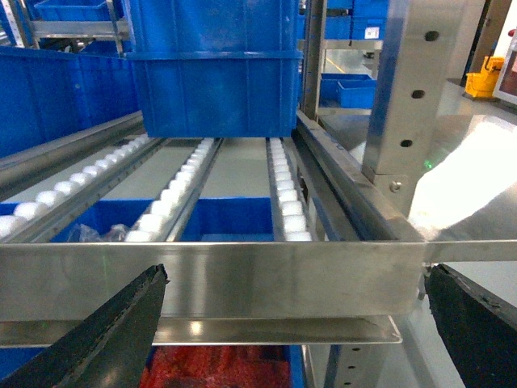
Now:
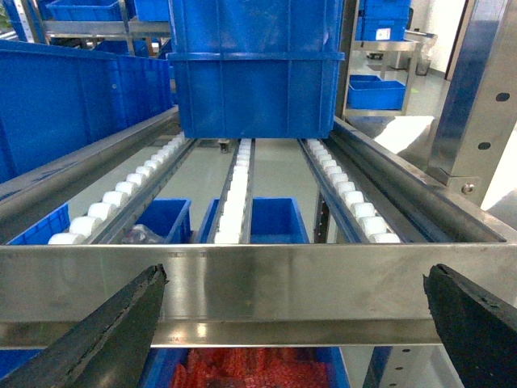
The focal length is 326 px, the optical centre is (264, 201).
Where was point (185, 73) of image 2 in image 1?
[144, 73]
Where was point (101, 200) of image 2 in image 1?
[34, 200]
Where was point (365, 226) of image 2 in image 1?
[285, 225]
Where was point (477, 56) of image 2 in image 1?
[392, 51]
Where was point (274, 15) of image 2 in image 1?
[231, 14]
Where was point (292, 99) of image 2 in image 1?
[253, 97]
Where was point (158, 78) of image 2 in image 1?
[130, 77]
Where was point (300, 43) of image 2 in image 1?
[258, 41]
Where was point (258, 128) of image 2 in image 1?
[219, 127]
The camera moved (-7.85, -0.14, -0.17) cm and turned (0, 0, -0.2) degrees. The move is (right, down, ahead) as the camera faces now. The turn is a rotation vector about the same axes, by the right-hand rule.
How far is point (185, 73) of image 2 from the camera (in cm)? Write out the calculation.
In image 1: (144, 73)
Lens distortion: small
With the camera's turn undone = (144, 73) rotated by (0, 0, 0.2) degrees = (144, 73)
Shift in x = 144 - 185 = -41 px
Pixels from centre = 144 - 264 = -120 px
Depth = (focal length · move right - pixels from centre · move ahead) / shift = (326 · (-7.85) - (-120) · (-0.17)) / (-41) = (-2559.1 - 20.4) / (-41) = -2579.5 / (-41) = 62.9 cm
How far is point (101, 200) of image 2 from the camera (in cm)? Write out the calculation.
In image 1: (34, 200)
Lens distortion: small
With the camera's turn undone = (34, 200) rotated by (0, 0, 0.2) degrees = (34, 199)
Shift in x = 34 - 101 = -67 px
Pixels from centre = 34 - 264 = -230 px
Depth = (focal length · move right - pixels from centre · move ahead) / shift = (326 · (-7.85) - (-230) · (-0.17)) / (-67) = (-2559.1 - 39.1) / (-67) = -2598.2 / (-67) = 38.8 cm
